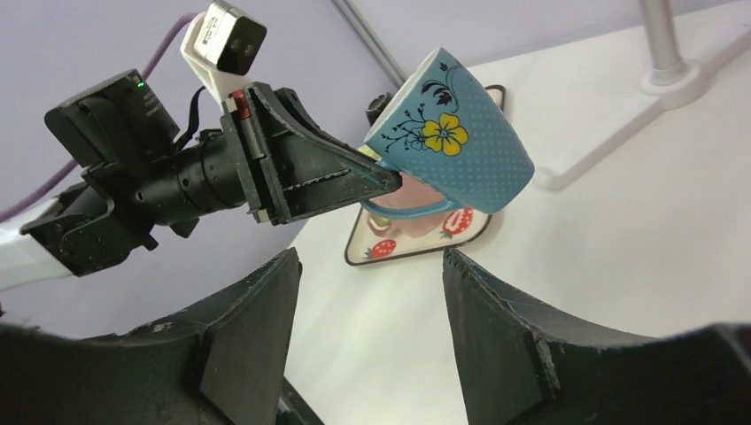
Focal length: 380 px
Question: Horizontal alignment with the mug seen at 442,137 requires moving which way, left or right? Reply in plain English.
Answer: In this image, the mug seen at 442,137 sits on the gripper's right.

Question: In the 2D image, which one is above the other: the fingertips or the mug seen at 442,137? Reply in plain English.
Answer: In the 2D image, the mug seen at 442,137 is above the fingertips.

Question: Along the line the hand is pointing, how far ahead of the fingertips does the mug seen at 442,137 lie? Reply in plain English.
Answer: Along the gripper's pointing direction, the mug seen at 442,137 lies ahead of the fingertips by 10.5 centimeters.

